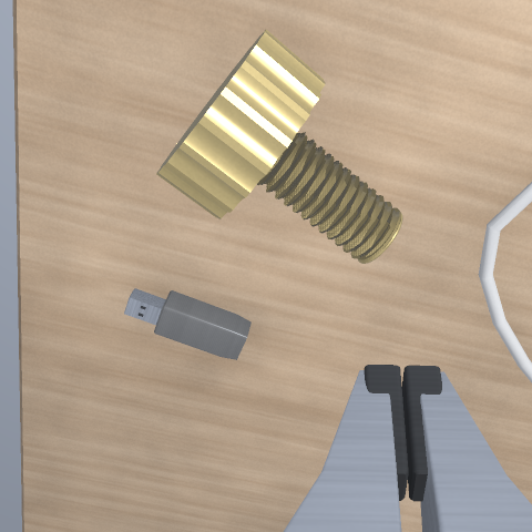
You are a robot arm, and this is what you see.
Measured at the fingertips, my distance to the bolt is 6.7 cm.
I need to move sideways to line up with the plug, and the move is 6.6 cm left.
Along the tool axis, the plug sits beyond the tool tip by 7.9 cm.
